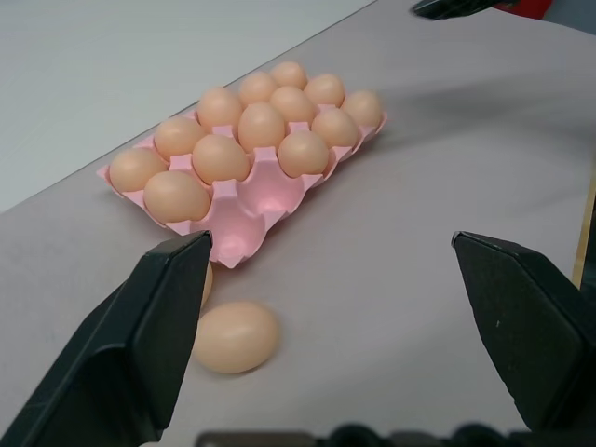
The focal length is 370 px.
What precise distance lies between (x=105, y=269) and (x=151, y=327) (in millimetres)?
195

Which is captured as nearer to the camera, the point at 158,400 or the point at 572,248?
the point at 158,400

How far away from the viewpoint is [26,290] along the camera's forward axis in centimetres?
21.8

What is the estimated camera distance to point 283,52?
451 mm

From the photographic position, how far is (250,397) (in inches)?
7.53

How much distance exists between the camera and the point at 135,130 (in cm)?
33.0

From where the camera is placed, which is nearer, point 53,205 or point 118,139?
point 53,205

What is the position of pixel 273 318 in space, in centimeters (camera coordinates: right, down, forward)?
(-1.4, 5.2, 20.4)

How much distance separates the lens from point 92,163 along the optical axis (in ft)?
0.997

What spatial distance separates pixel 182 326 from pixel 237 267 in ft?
0.547

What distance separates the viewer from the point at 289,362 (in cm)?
20.5

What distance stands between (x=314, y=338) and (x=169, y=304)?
15.6 cm

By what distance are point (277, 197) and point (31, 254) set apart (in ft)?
0.548

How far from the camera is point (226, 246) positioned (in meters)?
0.245

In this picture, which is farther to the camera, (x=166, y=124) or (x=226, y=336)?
(x=166, y=124)

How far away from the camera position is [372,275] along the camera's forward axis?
0.807 ft

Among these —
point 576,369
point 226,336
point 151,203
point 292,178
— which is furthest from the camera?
point 292,178

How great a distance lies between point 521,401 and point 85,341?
8.4 cm

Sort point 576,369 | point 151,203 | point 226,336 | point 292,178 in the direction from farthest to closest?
point 292,178, point 151,203, point 226,336, point 576,369

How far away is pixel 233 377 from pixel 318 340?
0.172 ft

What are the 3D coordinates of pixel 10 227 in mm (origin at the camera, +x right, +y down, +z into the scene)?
(-197, 2, 247)

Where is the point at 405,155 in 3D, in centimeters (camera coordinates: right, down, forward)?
(9.8, -6.4, 33.5)

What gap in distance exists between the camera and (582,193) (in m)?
0.316
